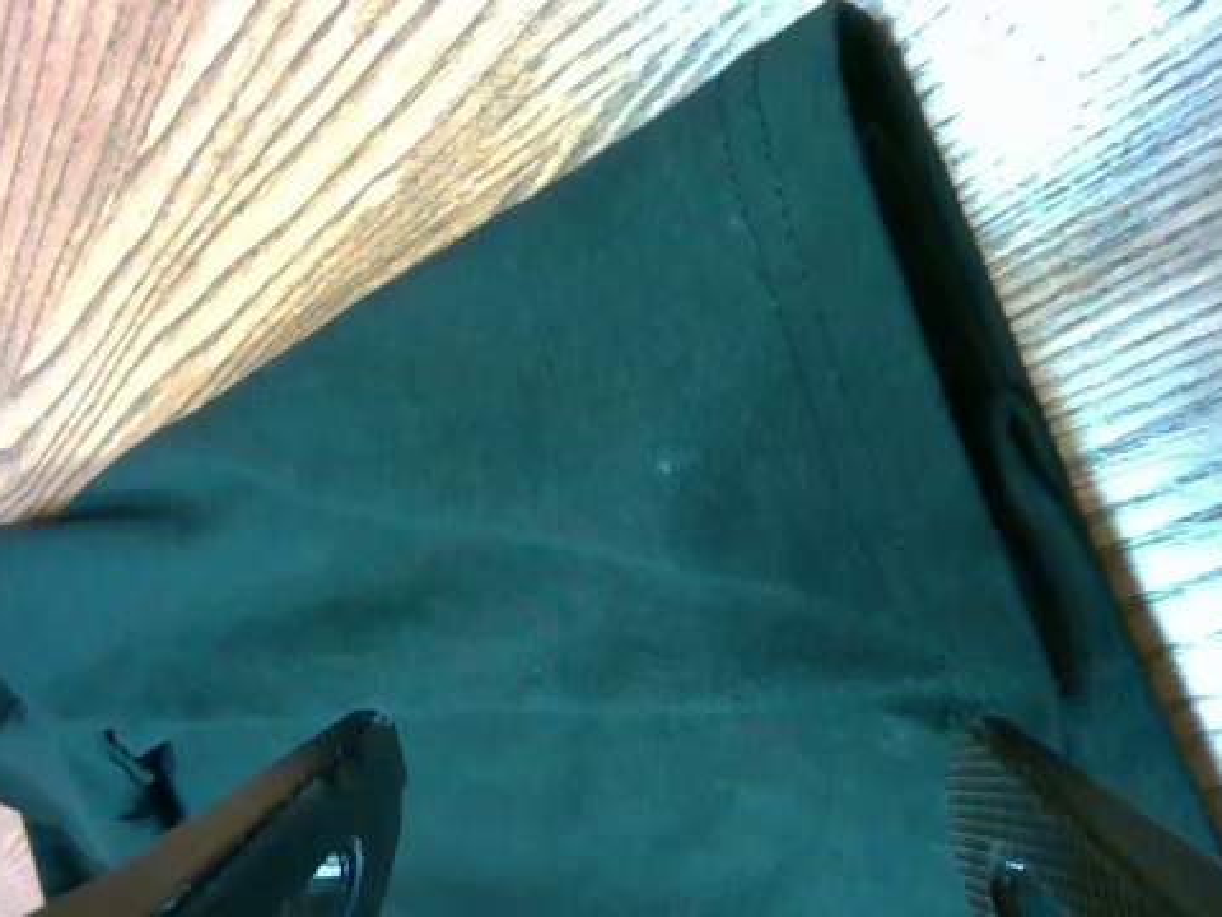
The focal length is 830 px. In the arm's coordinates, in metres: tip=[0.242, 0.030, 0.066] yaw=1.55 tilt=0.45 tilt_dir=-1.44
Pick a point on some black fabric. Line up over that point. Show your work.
Black fabric: pixel (625, 513)
Where the gripper would land: (835, 494)
Error right in the image: about -0.042 m
Error up in the image: about -0.015 m
Image right, in the arm's axes = (cos(yaw), sin(yaw)) = (cos(1.55), sin(1.55)) = (0.021, 1.000)
Image up, in the arm's axes = (-sin(yaw), cos(yaw)) = (-1.000, 0.021)
Move = error right * image right + error up * image up = -0.042 * (0.021, 1.000) + (-0.015) * (-1.000, 0.021) = (0.014, -0.042) m
Goal = tip + move = (0.242, 0.030) + (0.014, -0.042) = (0.256, -0.012) m
Length of the move = sqrt(0.014^2 + (-0.042)^2) = 0.044 m
Already lined up (within 0.02 m)? 0.044 >= 0.02, so no
